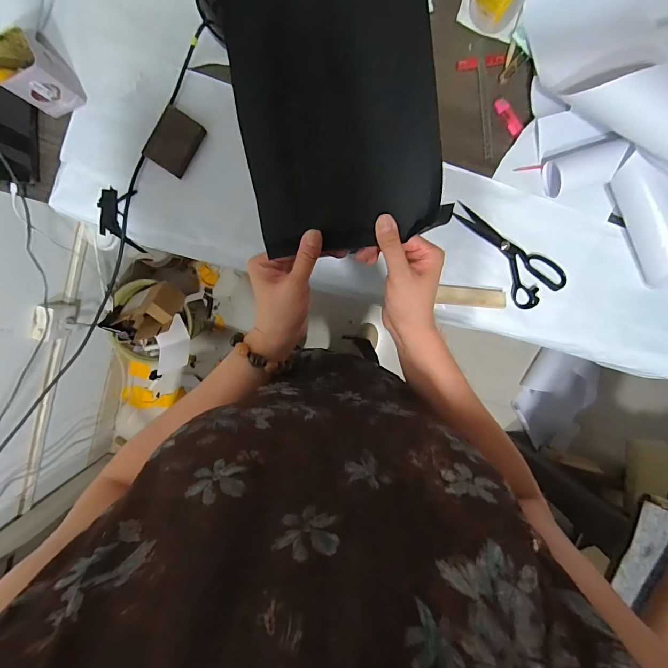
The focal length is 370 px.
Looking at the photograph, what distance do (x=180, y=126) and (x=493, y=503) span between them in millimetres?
714

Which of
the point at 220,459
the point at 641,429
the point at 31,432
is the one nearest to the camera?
the point at 220,459

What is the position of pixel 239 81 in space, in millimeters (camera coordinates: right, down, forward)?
(-87, -233, 345)

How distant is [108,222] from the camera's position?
682 millimetres

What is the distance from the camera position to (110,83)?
0.643 metres

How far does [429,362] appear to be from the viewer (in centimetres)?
39.5

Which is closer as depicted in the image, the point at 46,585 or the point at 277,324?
the point at 46,585

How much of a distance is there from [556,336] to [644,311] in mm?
153

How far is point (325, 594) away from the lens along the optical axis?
0.563 feet

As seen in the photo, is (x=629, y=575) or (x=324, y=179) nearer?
(x=324, y=179)

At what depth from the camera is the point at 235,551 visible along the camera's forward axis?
0.627 feet

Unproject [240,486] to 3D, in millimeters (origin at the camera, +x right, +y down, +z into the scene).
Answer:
(-56, 91, 222)

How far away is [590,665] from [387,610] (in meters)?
0.103

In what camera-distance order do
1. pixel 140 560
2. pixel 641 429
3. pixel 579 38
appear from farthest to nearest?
pixel 641 429, pixel 579 38, pixel 140 560

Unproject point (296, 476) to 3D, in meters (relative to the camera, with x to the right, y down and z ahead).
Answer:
(-0.023, 0.090, 0.234)

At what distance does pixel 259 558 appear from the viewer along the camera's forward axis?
0.190 metres

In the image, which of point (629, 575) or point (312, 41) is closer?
point (312, 41)

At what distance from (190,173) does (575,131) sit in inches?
27.13

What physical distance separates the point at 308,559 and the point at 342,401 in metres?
0.145

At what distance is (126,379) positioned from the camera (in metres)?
1.381

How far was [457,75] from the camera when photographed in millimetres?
651

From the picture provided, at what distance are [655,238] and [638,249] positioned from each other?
0.031 m

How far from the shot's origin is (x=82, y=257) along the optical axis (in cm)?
100.8
